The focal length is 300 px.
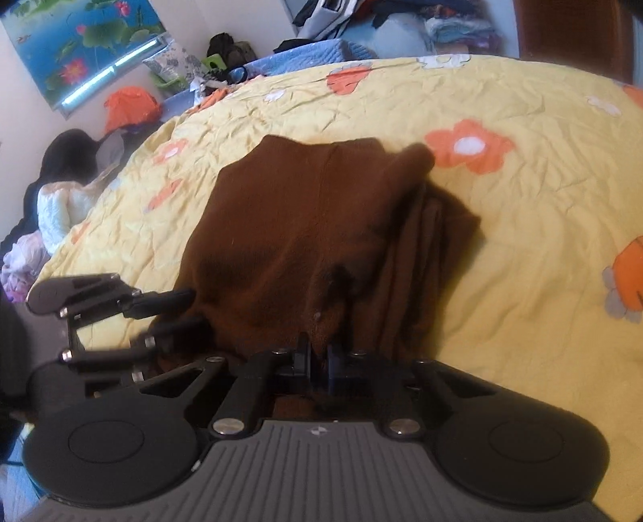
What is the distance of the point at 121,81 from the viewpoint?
5.492ft

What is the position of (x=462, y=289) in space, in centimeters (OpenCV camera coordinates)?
(9.6, 1.4, 17.9)

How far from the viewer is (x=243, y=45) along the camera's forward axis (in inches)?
88.87

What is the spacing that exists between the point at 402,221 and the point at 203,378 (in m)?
0.13

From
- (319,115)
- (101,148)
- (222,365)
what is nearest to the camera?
(222,365)

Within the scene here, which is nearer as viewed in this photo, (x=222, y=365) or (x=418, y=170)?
(x=222, y=365)

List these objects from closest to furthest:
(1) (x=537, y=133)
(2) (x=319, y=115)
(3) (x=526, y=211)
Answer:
(3) (x=526, y=211) → (1) (x=537, y=133) → (2) (x=319, y=115)

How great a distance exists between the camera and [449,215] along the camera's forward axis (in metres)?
0.19

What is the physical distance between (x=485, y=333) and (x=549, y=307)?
0.161 feet

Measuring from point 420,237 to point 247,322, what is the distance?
0.11 meters

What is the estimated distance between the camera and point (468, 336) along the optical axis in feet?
0.52

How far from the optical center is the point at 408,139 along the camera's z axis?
0.988ft

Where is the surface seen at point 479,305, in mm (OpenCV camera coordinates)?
(103, 24, 168)

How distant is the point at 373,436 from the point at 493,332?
13.8cm

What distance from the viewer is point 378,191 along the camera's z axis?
16.2cm

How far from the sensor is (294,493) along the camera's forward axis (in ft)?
0.12

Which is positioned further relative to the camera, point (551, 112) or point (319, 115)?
point (319, 115)

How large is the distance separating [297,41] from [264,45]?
92.5 centimetres

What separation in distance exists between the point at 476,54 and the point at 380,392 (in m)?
2.16

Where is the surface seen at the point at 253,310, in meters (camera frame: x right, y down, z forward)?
(-0.036, 0.024, 0.170)

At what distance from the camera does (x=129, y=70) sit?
1691 mm

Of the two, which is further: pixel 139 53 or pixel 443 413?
pixel 139 53

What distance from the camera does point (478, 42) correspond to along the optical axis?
127.2 centimetres
